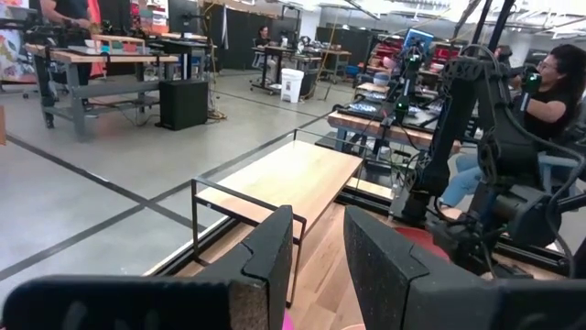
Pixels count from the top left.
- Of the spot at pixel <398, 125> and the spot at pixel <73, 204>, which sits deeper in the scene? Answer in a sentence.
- Looking at the spot at pixel <398, 125> and the spot at pixel <73, 204>, the one further back is the spot at pixel <73, 204>.
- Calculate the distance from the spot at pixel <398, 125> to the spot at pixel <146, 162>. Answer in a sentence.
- From the spot at pixel <398, 125> to the spot at pixel <146, 162> it is 2.29 meters.
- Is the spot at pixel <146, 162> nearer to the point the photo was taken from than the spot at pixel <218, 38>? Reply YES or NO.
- YES
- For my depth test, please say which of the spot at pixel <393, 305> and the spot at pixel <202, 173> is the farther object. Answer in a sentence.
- When the spot at pixel <393, 305> and the spot at pixel <202, 173> are compared by camera distance, the farther is the spot at pixel <202, 173>.
